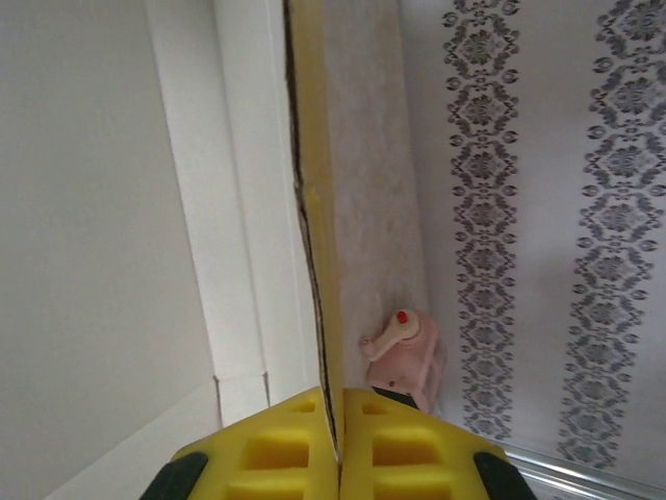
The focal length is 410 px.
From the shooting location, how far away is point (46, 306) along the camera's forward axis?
0.487 ft

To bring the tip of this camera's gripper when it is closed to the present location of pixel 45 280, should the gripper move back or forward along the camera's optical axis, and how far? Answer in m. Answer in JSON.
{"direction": "forward", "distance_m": 0.054}

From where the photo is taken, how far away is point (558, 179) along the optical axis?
424 millimetres

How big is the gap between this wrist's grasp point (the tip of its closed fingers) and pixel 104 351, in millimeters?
114

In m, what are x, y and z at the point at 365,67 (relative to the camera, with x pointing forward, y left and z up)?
(0.346, -0.028, 0.159)

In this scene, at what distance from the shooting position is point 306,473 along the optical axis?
0.059 m

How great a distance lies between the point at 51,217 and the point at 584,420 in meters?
0.640

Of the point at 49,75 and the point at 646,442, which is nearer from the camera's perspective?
the point at 49,75

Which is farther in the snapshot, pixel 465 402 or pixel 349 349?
pixel 465 402

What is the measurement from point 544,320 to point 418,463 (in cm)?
50.1

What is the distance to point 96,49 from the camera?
15.7 centimetres

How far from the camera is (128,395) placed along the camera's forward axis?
171 millimetres

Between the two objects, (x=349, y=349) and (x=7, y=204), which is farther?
(x=349, y=349)

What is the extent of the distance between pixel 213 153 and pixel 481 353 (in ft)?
1.611

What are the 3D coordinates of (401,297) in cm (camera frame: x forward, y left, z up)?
(46.0, -7.6, -4.8)

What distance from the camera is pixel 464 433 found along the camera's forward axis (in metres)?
0.070

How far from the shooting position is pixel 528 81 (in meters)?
0.395

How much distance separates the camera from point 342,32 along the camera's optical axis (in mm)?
310

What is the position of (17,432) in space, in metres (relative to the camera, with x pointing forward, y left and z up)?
(0.140, 0.109, -0.061)

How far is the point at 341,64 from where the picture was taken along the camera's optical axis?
1.025 feet

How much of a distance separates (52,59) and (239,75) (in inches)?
3.77

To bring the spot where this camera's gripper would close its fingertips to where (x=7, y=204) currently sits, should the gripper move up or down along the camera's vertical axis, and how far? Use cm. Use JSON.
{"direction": "up", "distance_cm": 5.2}

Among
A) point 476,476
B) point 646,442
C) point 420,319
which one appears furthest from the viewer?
point 646,442

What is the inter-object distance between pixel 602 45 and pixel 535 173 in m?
0.125

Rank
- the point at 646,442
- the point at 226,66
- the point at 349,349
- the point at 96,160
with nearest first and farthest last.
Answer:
the point at 96,160 < the point at 226,66 < the point at 349,349 < the point at 646,442

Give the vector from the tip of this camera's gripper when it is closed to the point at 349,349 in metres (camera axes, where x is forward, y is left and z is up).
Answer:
(0.268, -0.013, -0.048)

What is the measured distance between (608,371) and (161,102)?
1.845ft
